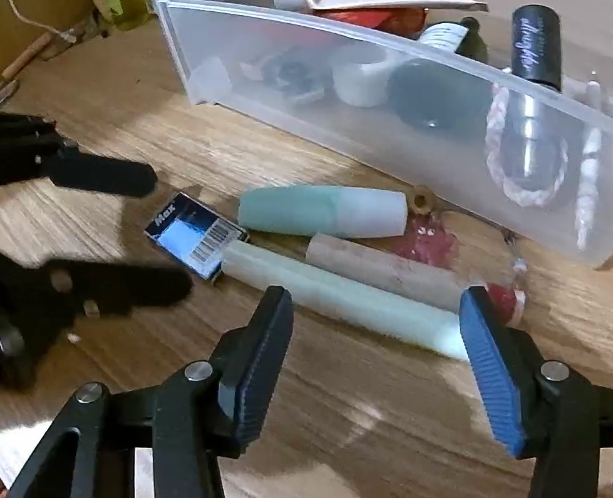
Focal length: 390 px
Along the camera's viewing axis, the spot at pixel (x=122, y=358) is 14.7 centimetres out.
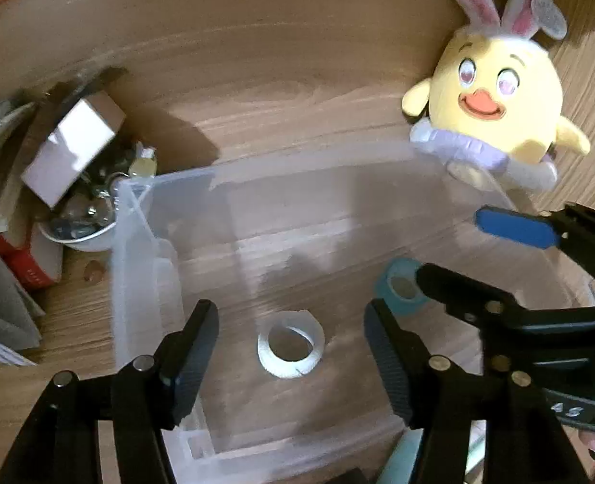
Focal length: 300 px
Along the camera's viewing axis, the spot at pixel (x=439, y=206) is 26.9 centimetres out.
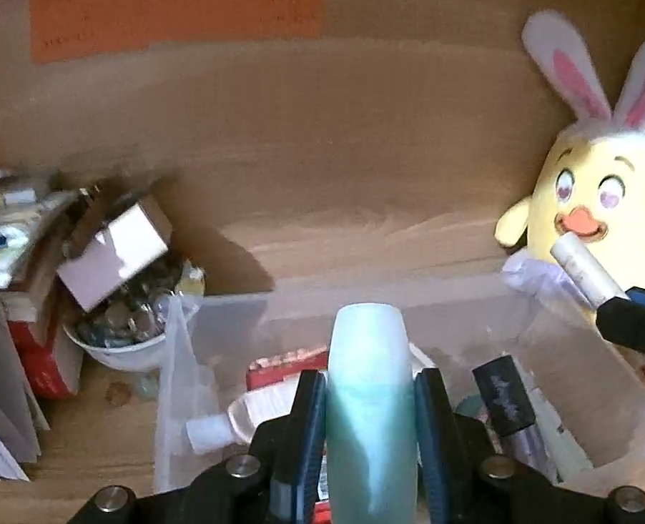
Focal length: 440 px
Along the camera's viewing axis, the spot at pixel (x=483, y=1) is 28.5 centimetres out.
